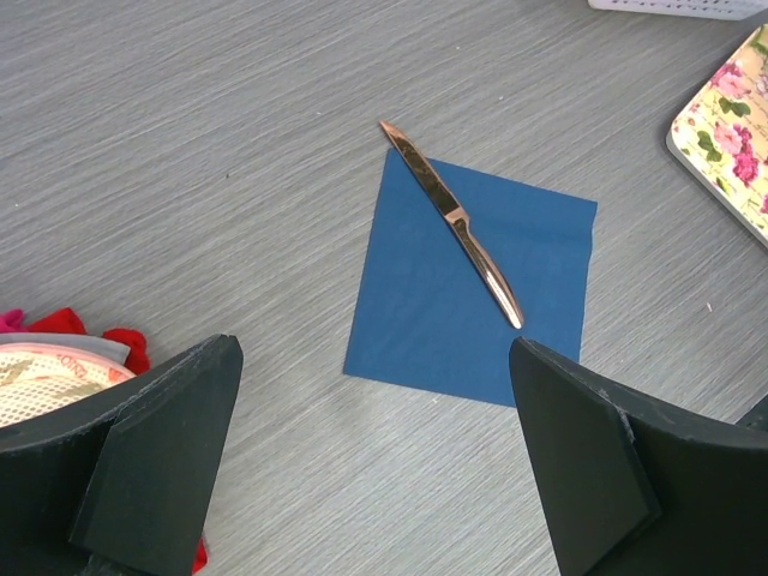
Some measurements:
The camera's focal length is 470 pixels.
In 3D, how far are the fingertips from the copper knife located at (x=454, y=215)?
11.1 inches.

How far does the dark blue napkin located at (x=430, y=329) lie from the point of view of this shot?
15.4 inches.

L/R offset to the dark blue napkin located at (x=430, y=329) from the tips?
Right: 1.7 inches.

